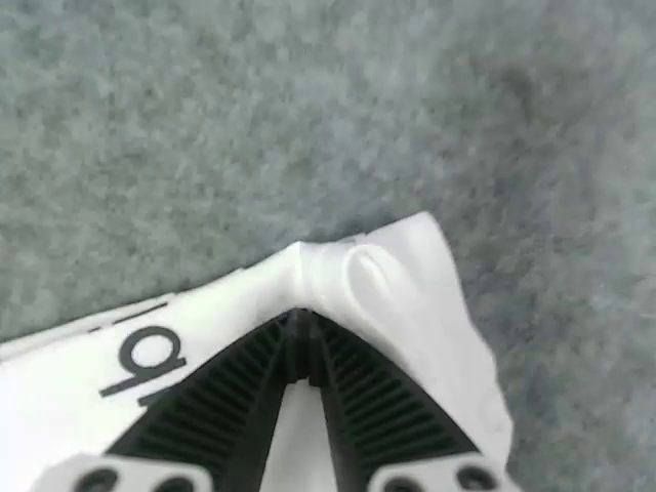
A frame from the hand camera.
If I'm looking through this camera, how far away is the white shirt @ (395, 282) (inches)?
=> 4.6 inches
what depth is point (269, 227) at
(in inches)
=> 4.8 inches
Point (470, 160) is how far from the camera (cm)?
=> 13.4 centimetres
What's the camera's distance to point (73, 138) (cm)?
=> 11.2 centimetres
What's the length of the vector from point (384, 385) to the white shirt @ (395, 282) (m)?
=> 0.028 metres
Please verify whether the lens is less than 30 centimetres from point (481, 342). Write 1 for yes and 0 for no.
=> 1
